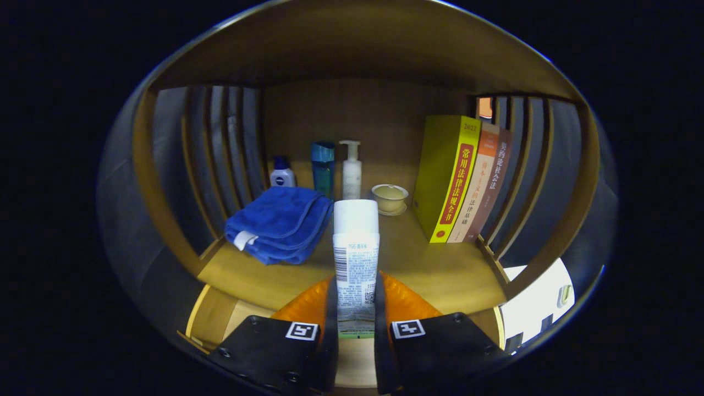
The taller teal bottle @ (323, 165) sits 39.2 centimetres from the camera.
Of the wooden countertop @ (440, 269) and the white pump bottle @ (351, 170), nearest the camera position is the wooden countertop.
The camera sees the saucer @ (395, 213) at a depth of 42.8 centimetres.
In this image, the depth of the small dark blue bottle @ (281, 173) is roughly 43.1 centimetres.
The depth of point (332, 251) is 32.4 centimetres.
